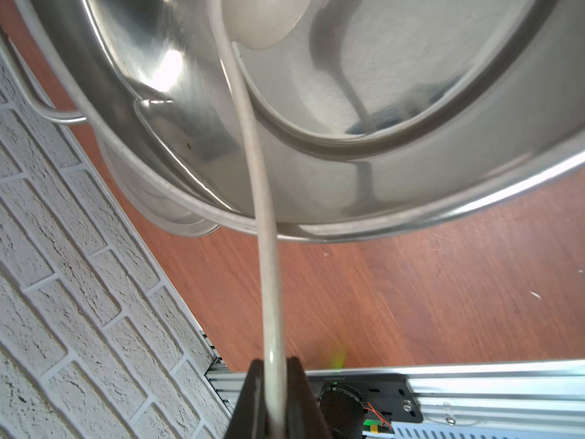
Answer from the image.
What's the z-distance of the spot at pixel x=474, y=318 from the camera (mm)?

265

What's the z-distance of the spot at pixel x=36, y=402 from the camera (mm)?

308

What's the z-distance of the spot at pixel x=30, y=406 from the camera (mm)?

302

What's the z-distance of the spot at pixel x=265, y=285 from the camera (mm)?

77

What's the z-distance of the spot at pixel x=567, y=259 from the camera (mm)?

218

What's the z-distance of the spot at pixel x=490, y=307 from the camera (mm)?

256

